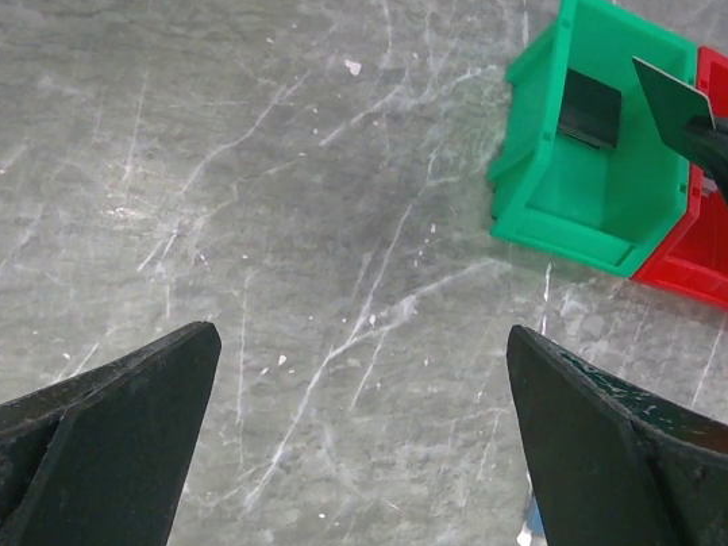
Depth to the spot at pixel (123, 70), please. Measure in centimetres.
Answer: 35.4
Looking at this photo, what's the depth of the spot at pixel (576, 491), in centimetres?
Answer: 10.3
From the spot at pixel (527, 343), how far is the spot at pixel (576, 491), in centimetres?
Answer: 4.0
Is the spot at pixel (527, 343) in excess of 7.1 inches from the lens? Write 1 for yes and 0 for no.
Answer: 0
